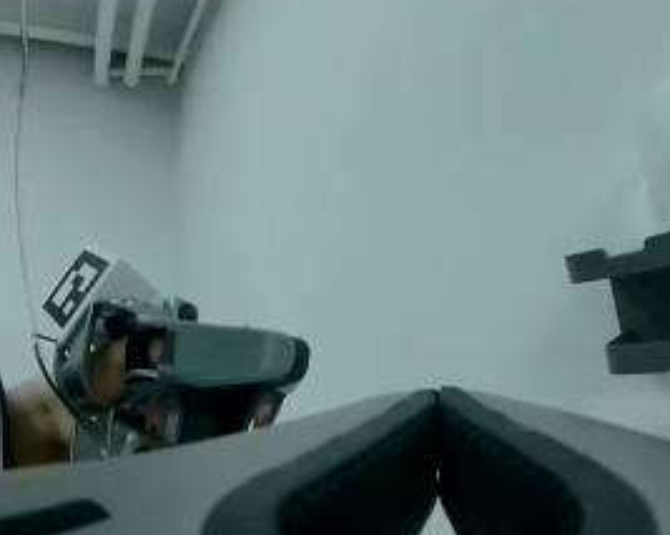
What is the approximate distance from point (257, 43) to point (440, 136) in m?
0.856

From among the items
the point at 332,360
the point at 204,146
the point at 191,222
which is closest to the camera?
the point at 332,360

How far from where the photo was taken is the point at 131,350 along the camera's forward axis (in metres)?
0.220

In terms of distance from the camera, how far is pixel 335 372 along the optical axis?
2.291 ft

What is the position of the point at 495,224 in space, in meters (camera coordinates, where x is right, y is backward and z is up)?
(0.171, -0.379, 0.044)

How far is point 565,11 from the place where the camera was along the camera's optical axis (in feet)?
0.901

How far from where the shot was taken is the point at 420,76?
1.521 ft

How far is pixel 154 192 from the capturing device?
2081 mm

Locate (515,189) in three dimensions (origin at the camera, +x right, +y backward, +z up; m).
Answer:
(0.184, -0.353, 0.079)

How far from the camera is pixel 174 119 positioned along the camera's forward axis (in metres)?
2.189

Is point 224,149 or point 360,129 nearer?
point 360,129

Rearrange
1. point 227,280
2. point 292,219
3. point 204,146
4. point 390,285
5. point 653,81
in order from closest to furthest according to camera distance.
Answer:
1. point 653,81
2. point 390,285
3. point 292,219
4. point 227,280
5. point 204,146

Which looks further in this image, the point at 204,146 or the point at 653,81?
the point at 204,146

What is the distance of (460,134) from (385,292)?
253 mm

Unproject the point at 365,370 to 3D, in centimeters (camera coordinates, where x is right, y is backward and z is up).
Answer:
(4.4, -61.3, -16.5)

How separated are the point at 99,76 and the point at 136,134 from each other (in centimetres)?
38.5

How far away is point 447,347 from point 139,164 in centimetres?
213.5

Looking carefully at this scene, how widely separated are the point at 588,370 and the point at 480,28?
400 millimetres

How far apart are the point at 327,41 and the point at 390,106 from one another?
280 mm

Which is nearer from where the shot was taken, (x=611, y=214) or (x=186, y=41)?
(x=611, y=214)

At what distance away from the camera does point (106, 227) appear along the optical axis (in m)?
1.947

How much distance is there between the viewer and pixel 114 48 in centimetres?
196.4

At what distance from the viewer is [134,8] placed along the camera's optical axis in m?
1.728
